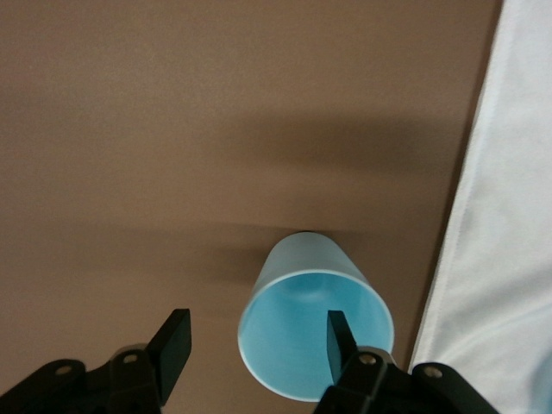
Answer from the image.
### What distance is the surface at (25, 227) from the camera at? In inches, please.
9.4 inches

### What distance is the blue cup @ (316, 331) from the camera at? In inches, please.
8.8 inches

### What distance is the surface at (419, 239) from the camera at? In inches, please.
9.4 inches

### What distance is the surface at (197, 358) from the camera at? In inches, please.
10.5 inches

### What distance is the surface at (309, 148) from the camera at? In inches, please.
8.8 inches

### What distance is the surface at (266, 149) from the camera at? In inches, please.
8.8 inches

